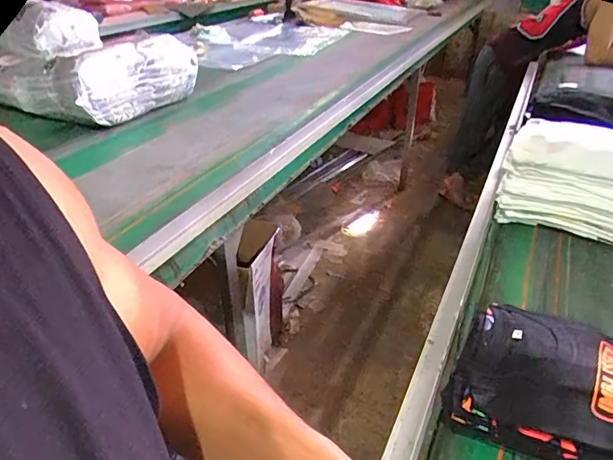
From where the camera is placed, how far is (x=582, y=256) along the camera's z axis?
0.866m

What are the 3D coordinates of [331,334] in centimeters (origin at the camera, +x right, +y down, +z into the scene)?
(9.9, 42.4, 185.5)

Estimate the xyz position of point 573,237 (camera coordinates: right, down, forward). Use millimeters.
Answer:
(523, 15, 900)

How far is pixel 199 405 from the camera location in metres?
0.375

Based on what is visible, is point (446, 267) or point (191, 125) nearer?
point (191, 125)

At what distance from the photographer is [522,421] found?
20.16 inches

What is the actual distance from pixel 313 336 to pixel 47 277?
1.694 meters

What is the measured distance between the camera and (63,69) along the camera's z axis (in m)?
1.281

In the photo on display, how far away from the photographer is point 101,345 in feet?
0.774

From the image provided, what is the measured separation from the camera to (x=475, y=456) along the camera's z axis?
21.14 inches

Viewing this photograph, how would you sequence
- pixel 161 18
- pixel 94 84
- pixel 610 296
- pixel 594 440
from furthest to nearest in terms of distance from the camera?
1. pixel 161 18
2. pixel 94 84
3. pixel 610 296
4. pixel 594 440

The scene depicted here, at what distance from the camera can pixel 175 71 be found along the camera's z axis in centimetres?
143.7

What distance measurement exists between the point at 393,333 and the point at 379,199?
1.089 metres

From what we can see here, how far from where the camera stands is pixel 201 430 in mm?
374

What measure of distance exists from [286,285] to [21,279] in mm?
1942

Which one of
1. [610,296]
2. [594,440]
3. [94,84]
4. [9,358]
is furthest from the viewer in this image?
[94,84]

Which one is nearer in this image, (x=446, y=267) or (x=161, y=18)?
(x=446, y=267)

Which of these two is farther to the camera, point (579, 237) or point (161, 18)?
point (161, 18)

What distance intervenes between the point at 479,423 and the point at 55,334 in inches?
19.40

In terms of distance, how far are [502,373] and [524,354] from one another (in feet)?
0.145

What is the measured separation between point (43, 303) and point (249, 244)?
1.442 m

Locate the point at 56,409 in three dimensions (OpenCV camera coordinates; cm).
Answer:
(-10.5, 7.6, 19.4)

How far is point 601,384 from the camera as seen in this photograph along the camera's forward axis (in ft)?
1.752
